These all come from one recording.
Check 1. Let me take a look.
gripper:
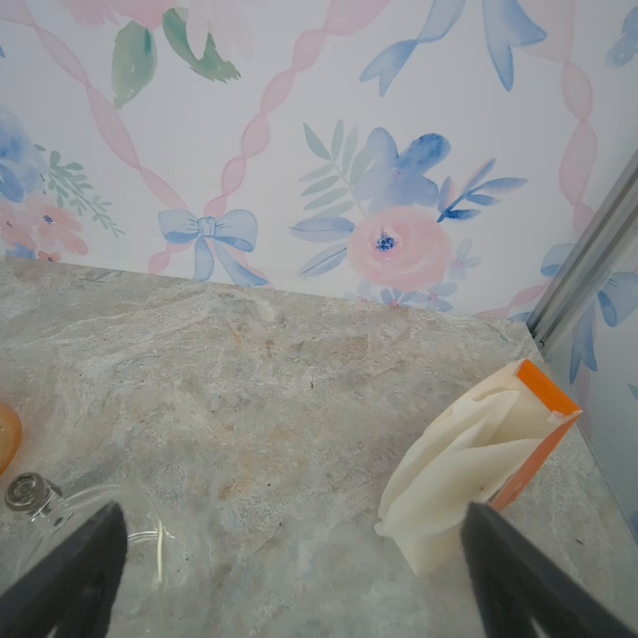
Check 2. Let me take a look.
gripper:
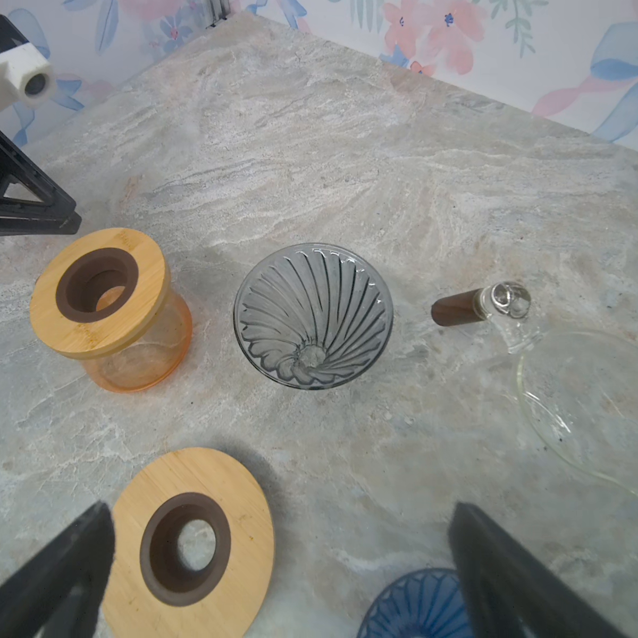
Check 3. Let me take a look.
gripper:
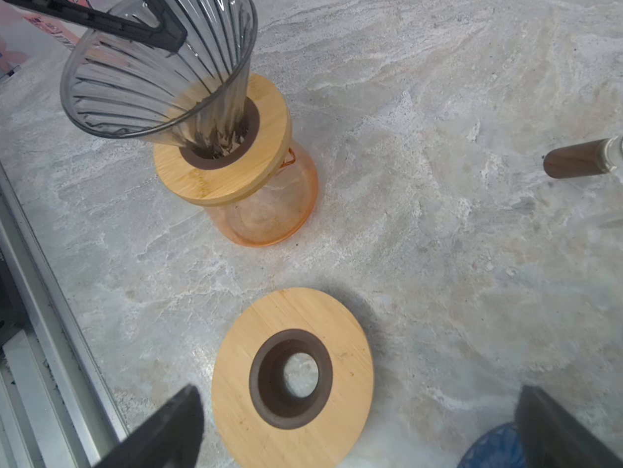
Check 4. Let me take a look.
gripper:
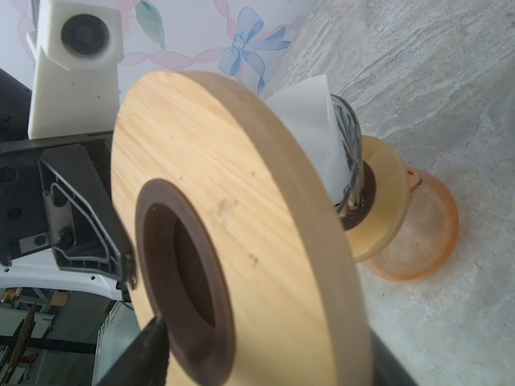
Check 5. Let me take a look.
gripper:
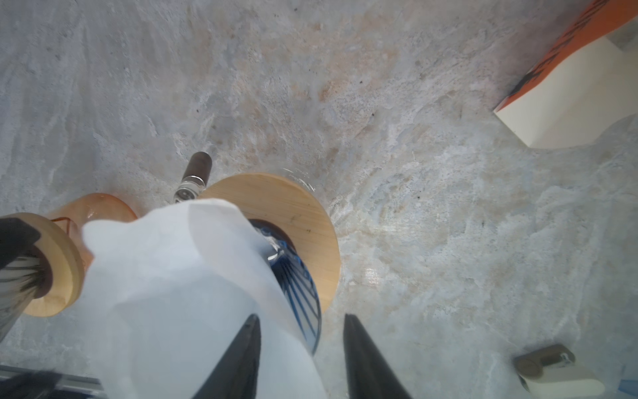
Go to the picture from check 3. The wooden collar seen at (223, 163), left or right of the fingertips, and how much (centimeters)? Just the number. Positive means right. -8.8
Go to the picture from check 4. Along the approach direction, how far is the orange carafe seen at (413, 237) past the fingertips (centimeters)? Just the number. 16.4
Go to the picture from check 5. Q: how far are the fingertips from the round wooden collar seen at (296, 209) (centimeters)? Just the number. 7.3
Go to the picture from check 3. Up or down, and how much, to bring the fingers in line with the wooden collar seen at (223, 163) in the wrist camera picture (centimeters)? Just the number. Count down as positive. -1.5
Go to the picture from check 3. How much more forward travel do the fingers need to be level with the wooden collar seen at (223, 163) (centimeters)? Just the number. 15.2
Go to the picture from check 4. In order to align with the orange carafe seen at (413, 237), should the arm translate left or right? right
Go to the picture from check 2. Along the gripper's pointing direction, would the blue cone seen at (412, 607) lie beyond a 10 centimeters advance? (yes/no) no
